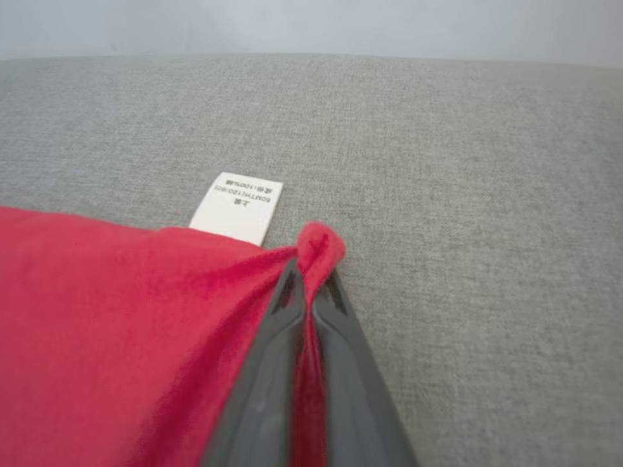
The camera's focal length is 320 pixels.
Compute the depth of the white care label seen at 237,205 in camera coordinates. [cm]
13

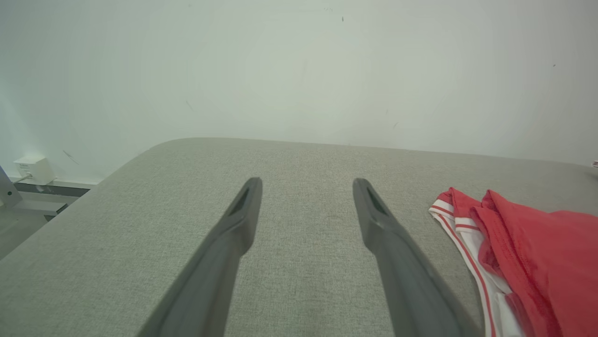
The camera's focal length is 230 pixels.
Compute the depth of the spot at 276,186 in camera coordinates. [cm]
32

